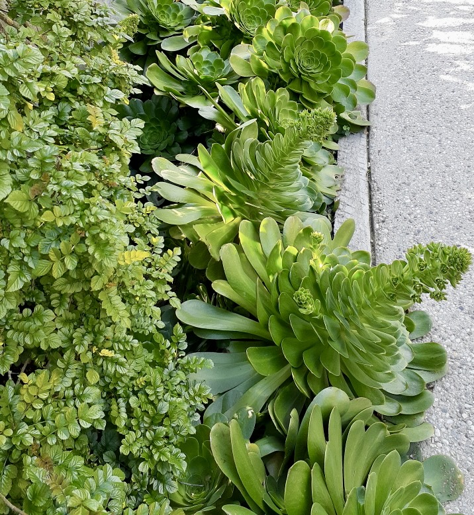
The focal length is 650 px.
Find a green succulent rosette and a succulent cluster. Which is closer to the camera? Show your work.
Green succulent rosette: at (328, 316), depth: about 116.9 cm
Succulent cluster: at (241, 181), depth: about 135.7 cm
Depths: 116.9 < 135.7
Closer to the camera: green succulent rosette
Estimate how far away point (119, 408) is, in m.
1.03
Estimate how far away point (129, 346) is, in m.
1.02
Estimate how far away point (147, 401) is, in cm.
103.9
